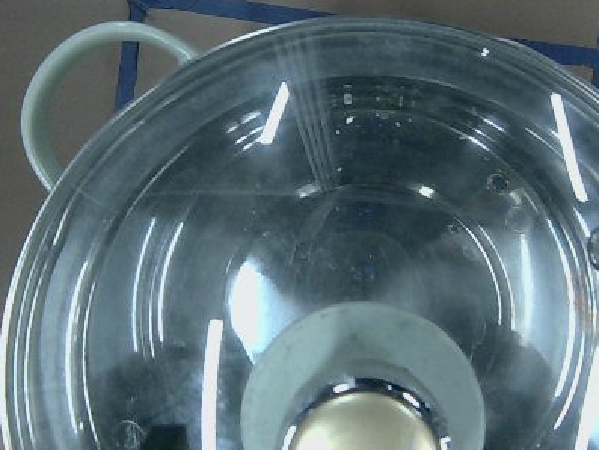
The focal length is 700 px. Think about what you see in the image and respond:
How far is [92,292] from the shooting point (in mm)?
242

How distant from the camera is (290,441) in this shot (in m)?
0.174

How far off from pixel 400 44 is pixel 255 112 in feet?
0.172

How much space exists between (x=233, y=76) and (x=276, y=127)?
0.024 metres

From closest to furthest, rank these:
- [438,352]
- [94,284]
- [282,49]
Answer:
[438,352] → [282,49] → [94,284]

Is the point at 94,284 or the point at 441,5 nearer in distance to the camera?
the point at 94,284

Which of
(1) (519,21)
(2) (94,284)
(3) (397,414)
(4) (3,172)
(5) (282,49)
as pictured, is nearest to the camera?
(3) (397,414)

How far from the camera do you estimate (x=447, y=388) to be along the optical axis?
0.191 meters

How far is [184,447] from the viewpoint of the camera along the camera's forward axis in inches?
5.75

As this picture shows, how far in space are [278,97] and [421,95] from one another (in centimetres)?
4.8

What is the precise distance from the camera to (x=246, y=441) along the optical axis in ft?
0.655

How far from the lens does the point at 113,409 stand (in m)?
0.254

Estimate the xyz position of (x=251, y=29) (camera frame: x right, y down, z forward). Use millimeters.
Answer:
(-25, -101, 359)

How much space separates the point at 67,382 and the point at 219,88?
11.2cm

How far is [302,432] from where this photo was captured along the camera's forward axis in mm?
173

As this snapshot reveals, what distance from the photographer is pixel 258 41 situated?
0.718ft

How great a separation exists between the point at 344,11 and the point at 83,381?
217 millimetres

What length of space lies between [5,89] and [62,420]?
20.2 cm

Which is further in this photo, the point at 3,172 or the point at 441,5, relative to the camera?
the point at 3,172

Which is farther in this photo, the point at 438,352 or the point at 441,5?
the point at 441,5

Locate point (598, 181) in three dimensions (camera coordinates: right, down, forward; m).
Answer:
(0.098, -0.014, 0.225)

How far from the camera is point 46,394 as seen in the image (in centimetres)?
24.2

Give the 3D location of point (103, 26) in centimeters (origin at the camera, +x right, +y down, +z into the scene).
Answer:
(-6.8, -6.9, 24.4)
